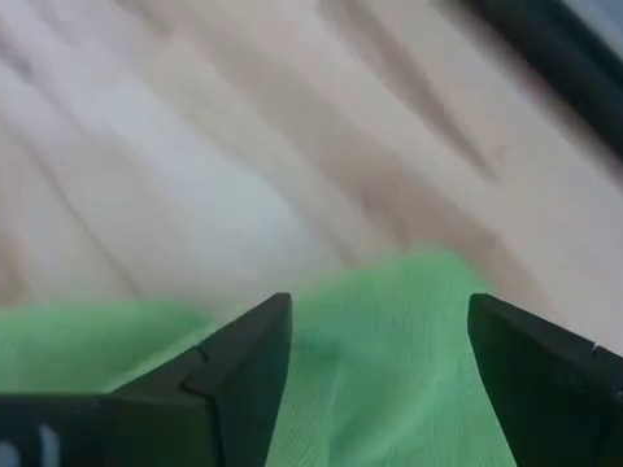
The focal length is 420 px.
wrist image vertical delta from the gripper's centerline to the green towel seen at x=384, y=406 (mm; positive means down):
53
measured depth of the green towel (mm):
148
the green towel lateral position vs fingertips (mm; use signs: + is right):
5
